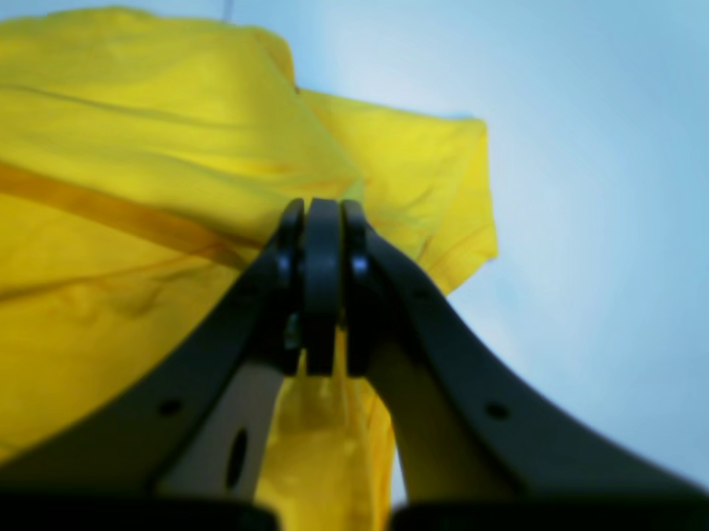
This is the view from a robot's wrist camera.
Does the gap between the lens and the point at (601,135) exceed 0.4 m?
no
